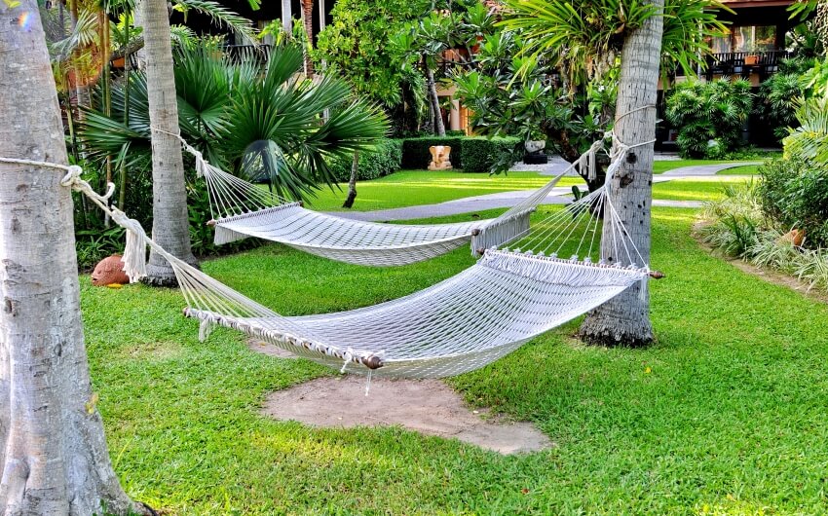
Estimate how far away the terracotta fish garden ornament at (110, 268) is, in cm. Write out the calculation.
Endpoints: (91, 279), (129, 279)
Actual span ≈ 28.1 cm
Span in pixels = 129 - 91 = 38 px
Focal length ≈ 730 px
Depth = focal length · actual span / span in pixels = 730 · 28.1 / 38 = 539.8 cm
